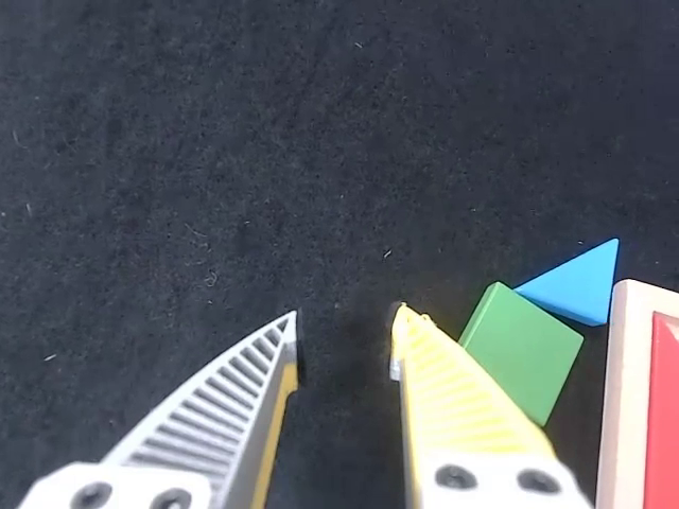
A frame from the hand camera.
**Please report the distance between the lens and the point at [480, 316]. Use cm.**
16.1

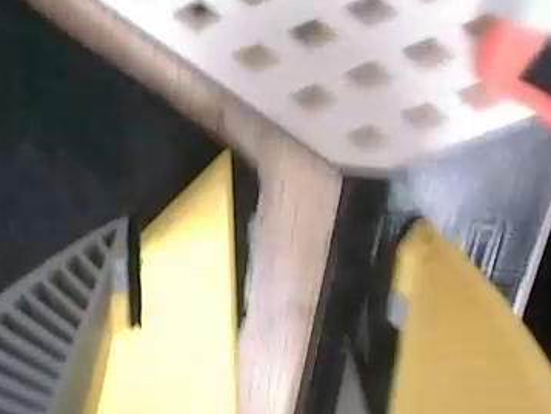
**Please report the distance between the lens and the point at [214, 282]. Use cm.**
14.4

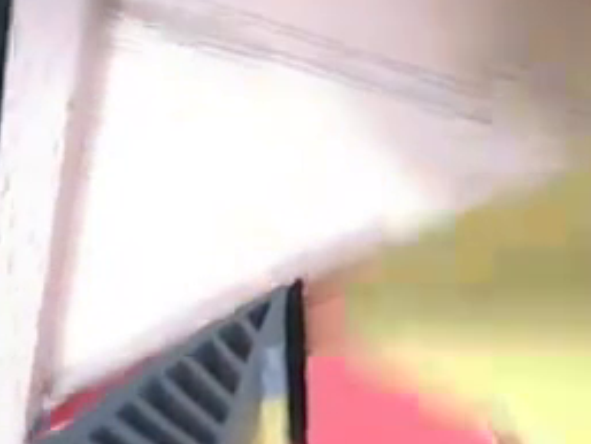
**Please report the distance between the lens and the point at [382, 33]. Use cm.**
14.7

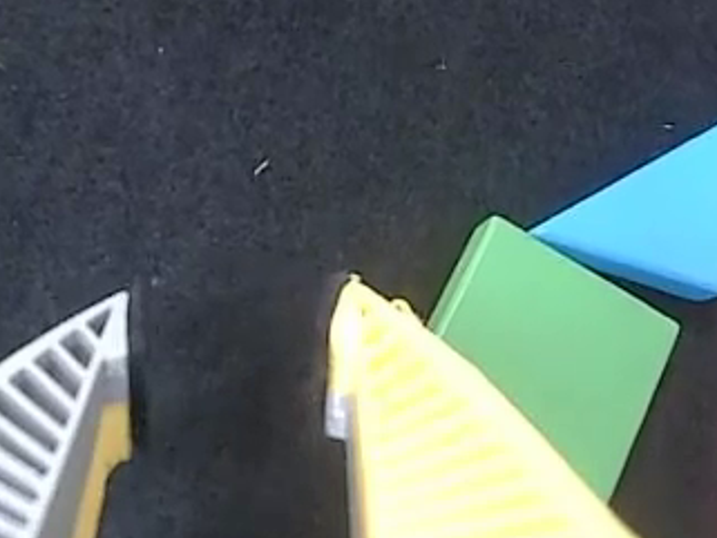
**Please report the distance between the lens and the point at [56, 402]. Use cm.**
11.1

